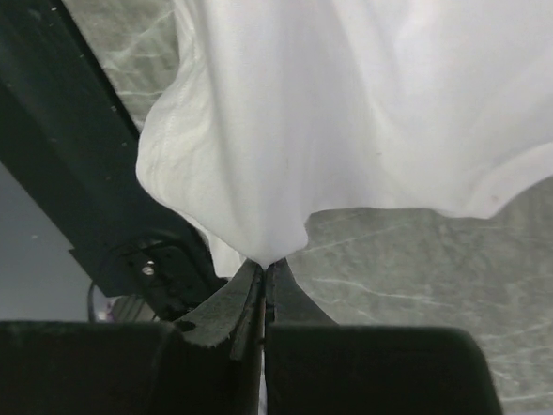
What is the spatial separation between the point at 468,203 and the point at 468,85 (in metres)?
0.084

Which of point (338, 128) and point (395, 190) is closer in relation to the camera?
point (338, 128)

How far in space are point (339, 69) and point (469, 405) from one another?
21.6 cm

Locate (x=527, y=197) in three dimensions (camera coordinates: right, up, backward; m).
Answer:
(0.183, 0.007, -0.265)

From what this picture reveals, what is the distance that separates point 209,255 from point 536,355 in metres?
0.342

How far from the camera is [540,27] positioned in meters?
0.203

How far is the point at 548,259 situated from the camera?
29.5 cm

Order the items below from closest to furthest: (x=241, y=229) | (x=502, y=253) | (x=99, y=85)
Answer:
(x=241, y=229), (x=99, y=85), (x=502, y=253)

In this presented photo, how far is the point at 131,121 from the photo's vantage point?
0.873ft

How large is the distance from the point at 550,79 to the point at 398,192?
0.111 meters

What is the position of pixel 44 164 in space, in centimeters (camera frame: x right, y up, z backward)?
(-18.2, 3.3, -28.9)

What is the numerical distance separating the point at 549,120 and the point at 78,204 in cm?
35.0

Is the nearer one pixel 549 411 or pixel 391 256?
pixel 391 256

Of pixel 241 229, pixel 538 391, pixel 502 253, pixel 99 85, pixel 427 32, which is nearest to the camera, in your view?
pixel 241 229

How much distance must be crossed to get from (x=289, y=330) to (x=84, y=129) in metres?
0.283

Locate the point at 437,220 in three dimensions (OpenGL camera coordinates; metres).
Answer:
(0.125, -0.010, -0.285)

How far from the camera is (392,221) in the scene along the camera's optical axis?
0.289 meters

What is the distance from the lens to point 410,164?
25.3cm

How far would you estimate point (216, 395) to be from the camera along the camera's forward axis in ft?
0.182

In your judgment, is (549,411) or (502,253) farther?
(549,411)

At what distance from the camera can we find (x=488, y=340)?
0.359m

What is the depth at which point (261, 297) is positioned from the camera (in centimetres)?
9.8

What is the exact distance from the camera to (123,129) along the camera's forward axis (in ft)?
0.875
